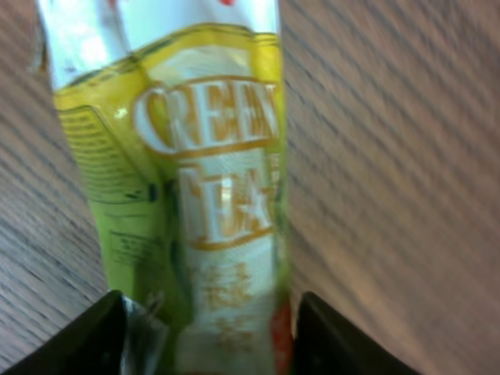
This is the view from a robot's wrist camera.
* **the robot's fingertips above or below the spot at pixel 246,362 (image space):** above
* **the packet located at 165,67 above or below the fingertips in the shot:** above
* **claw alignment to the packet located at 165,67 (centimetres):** left 0.9, up 6.5
